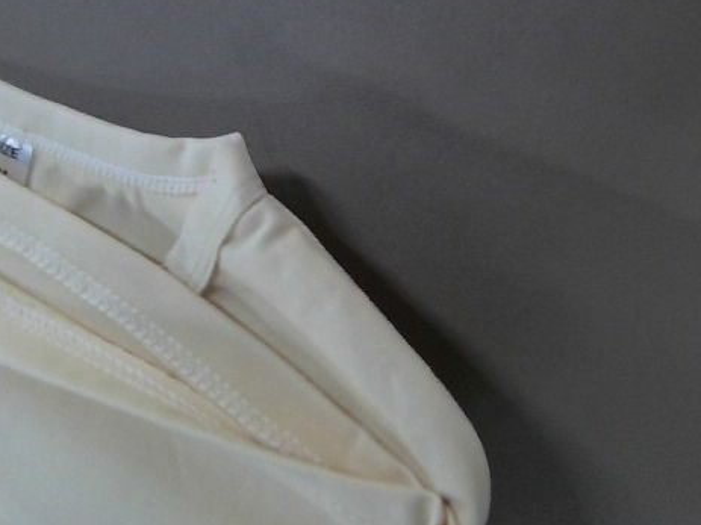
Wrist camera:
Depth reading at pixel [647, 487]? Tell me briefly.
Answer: Pixel [647, 487] sits about 19.2 centimeters away.
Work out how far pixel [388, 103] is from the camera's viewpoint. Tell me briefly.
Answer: Approximately 19.7 centimeters.
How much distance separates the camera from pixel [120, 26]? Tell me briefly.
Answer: Roughly 21.6 centimeters.
